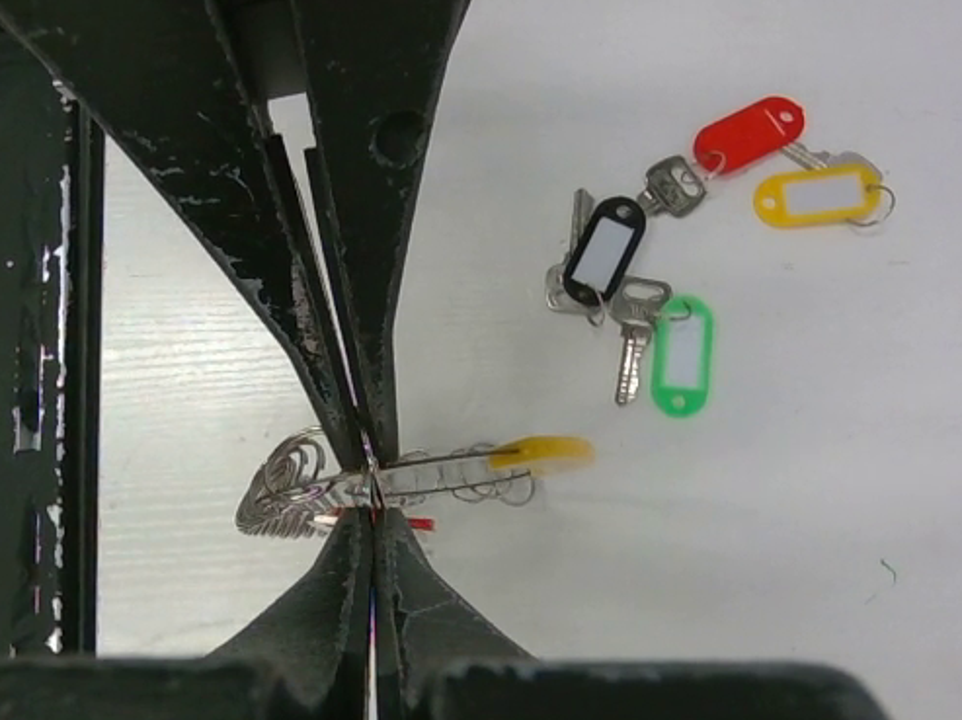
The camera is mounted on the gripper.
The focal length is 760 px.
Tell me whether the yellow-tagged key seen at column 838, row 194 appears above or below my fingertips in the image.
Above.
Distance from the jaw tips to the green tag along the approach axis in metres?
Approximately 0.143 m.
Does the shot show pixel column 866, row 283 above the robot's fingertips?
Yep.
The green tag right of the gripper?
Yep.
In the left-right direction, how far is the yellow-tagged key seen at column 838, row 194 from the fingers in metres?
0.186 m right.
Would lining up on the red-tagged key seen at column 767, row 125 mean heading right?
Yep.
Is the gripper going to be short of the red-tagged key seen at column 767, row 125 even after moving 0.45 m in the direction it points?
Nope.
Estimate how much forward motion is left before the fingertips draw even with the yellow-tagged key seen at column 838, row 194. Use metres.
Approximately 0.187 m.
